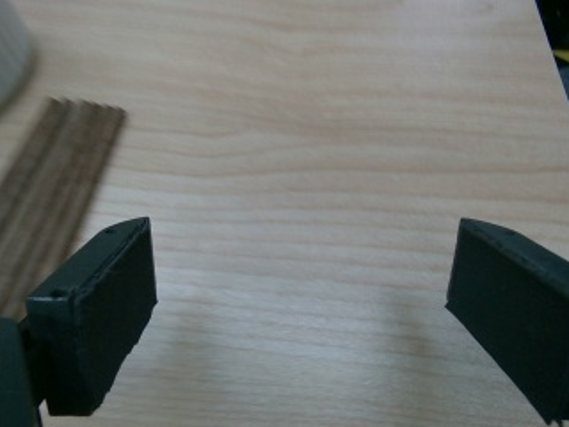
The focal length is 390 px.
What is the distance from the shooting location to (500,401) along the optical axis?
0.354 feet

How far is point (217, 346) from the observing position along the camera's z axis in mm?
112

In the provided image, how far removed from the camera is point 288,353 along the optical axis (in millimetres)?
112

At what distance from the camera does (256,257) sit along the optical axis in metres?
0.126

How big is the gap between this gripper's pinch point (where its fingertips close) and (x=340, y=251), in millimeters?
21

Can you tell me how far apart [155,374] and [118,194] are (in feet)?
0.208

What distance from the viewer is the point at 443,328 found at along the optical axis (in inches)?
4.60

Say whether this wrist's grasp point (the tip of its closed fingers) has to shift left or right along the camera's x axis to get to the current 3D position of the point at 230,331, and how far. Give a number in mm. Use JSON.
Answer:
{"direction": "left", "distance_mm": 20}

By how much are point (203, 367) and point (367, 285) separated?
0.180 feet

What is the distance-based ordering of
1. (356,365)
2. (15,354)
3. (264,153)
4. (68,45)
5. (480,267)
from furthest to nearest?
(68,45) → (264,153) → (356,365) → (480,267) → (15,354)

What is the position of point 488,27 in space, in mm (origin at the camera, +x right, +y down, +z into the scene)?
(94, -86, 183)

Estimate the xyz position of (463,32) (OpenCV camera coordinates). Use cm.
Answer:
(8.2, -8.3, 18.1)

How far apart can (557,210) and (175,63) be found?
160 millimetres

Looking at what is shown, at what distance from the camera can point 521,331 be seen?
2.95 inches

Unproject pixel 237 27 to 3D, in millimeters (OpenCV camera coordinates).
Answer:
(-22, -87, 179)

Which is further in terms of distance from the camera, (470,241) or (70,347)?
(470,241)

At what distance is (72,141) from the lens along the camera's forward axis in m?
0.142

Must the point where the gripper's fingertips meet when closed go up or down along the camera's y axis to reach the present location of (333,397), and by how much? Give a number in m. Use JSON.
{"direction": "down", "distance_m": 0.044}

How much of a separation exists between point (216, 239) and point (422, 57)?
0.122 metres

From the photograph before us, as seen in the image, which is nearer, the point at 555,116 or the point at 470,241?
the point at 470,241

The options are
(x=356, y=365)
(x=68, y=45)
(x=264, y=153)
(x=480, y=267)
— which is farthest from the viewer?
(x=68, y=45)

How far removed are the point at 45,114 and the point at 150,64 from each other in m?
0.048

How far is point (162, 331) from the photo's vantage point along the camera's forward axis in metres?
0.114

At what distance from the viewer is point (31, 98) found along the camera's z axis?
0.512 feet

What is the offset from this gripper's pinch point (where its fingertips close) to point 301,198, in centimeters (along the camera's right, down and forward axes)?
(0.2, -1.2, 2.4)

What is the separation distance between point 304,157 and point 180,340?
0.252 ft

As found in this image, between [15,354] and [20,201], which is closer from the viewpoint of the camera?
[15,354]
